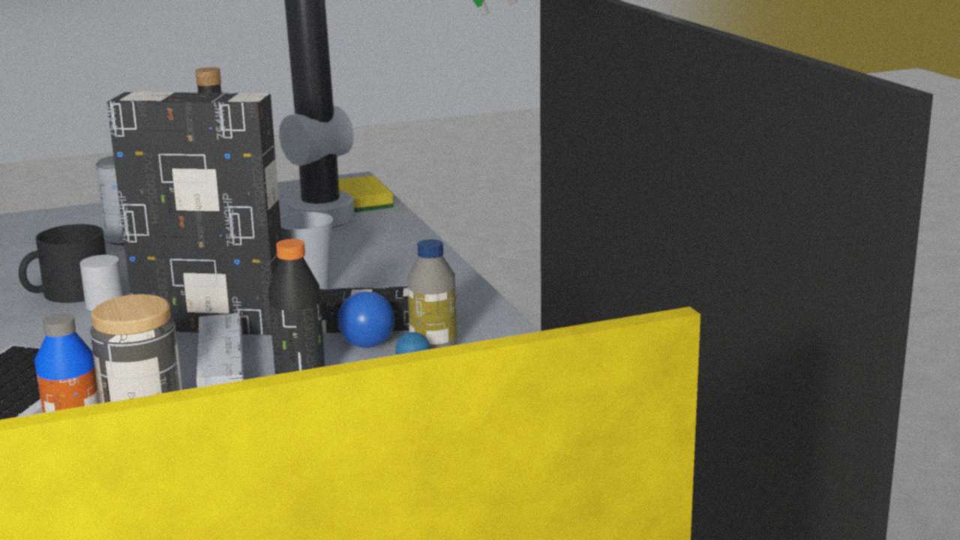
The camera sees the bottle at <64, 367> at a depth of 1.25 m.
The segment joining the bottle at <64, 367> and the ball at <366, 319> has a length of 0.35 m.
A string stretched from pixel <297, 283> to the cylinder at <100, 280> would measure 0.39 m.
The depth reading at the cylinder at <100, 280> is 1.62 m.
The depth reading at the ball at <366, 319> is 1.47 m.
